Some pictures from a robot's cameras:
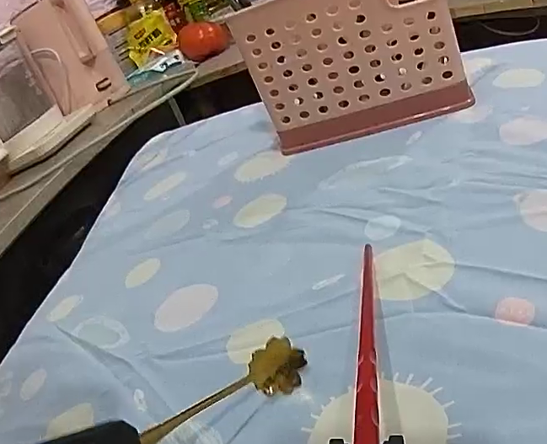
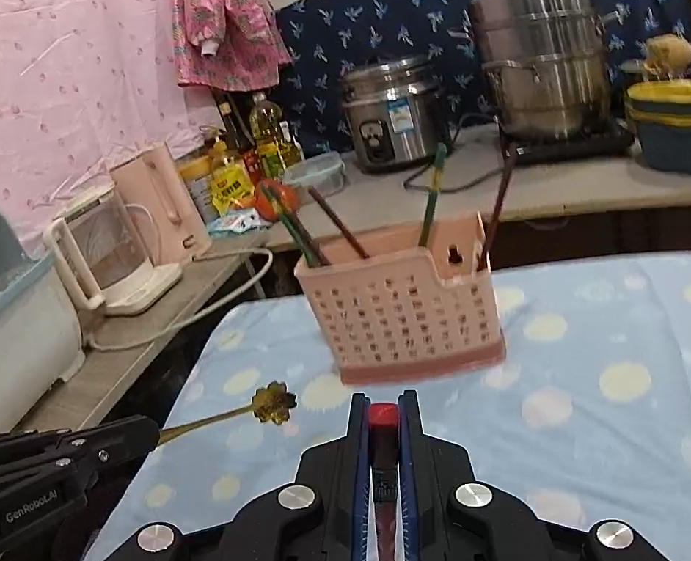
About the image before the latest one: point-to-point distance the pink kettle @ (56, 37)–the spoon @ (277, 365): 772 millimetres.
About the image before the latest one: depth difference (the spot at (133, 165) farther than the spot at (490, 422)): 517 millimetres.
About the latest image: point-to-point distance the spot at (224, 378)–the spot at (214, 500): 211 millimetres.
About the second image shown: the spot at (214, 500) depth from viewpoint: 403 millimetres.
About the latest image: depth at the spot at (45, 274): 567 millimetres.
